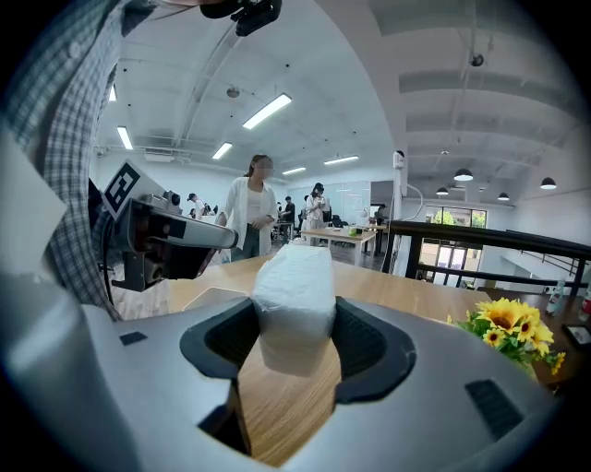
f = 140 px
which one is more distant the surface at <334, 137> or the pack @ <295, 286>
The surface at <334, 137>
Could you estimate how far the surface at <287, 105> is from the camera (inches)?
104.1 inches
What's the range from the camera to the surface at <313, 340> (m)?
0.076 metres
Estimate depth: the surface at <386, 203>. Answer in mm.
4430 millimetres
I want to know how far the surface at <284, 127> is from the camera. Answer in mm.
3611 millimetres
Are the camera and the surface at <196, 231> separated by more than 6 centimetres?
Yes
